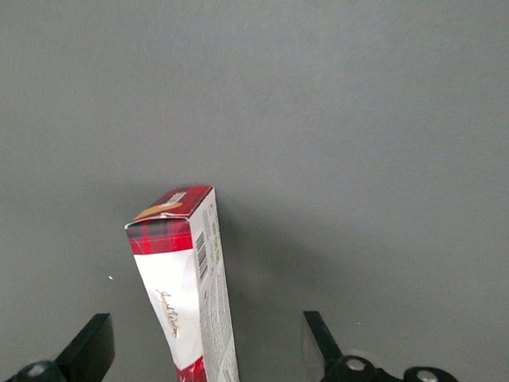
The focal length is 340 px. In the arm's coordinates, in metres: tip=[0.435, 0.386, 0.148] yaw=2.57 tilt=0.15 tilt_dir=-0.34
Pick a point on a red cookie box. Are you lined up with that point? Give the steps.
Red cookie box: pixel (188, 291)
Spot straight below the gripper: (239, 232)
Error right in the picture ~ -0.022 m
Error up in the picture ~ -0.013 m
Picture right, in the arm's axes = (cos(yaw), sin(yaw)) = (cos(2.57), sin(2.57)) = (-0.841, 0.541)
Picture up, in the arm's axes = (-sin(yaw), cos(yaw)) = (-0.541, -0.841)
Move = error right * picture right + error up * picture up = -0.022 * (-0.841, 0.541) + (-0.013) * (-0.541, -0.841) = (0.026, -0.001) m
Goal = tip + move = (0.435, 0.386) + (0.026, -0.001) = (0.461, 0.385) m
Length of the move = sqrt(0.026**2 + (-0.001)**2) = 0.026 m
Lined up (within 0.02 m)? 0.026 >= 0.02, so no
